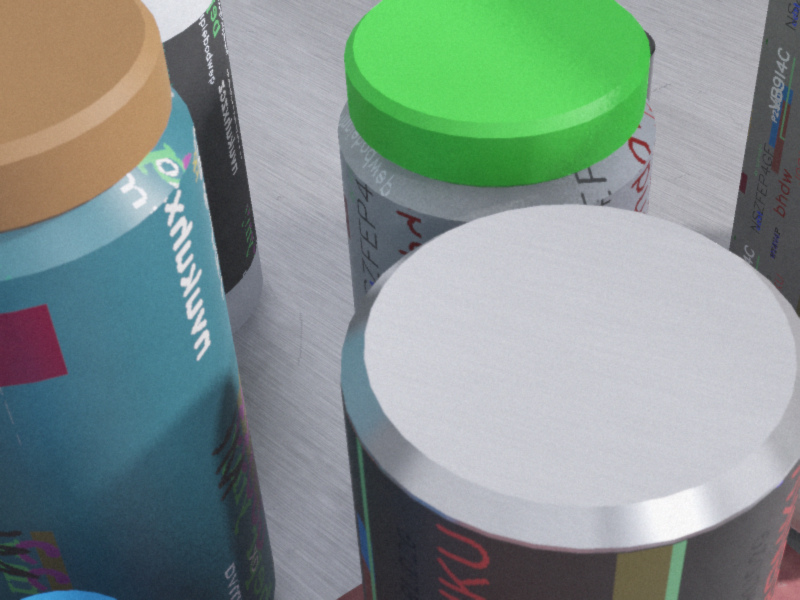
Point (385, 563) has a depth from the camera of 8.3 inches.
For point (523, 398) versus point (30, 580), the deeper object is point (30, 580).
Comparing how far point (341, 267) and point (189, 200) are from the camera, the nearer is point (189, 200).
